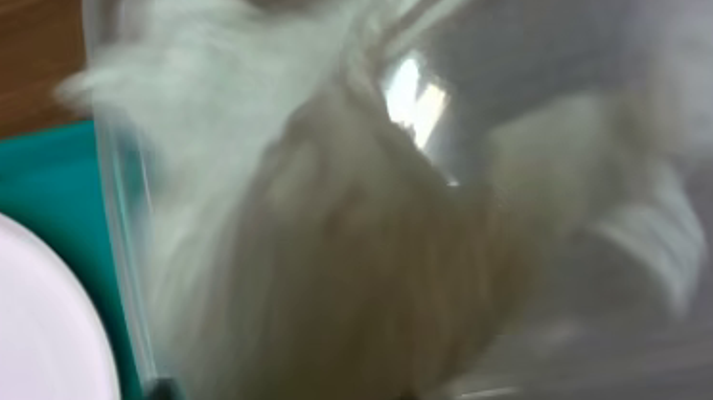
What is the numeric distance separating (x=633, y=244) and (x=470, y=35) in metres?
0.11

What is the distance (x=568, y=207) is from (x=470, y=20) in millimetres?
87

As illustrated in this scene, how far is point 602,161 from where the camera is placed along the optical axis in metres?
0.26

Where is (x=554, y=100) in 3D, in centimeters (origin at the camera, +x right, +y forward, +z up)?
(7.9, 26.5, 4.1)

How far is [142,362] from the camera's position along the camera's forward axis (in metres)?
0.26

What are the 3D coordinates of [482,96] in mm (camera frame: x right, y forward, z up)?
(51, 266, 43)

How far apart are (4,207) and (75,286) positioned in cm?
6.1

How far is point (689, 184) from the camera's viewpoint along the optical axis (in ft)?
0.86

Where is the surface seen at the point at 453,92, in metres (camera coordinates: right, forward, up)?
(0.039, 0.267, 0.045)

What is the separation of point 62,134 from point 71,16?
0.06 metres

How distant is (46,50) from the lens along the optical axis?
0.28 metres

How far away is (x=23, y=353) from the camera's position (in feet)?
0.86

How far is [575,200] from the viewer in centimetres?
26.0

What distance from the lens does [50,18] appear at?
281mm

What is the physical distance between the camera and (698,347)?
262mm

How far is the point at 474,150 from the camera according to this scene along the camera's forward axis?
265mm

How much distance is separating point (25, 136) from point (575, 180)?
23.7cm

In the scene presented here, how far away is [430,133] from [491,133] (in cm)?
2.5
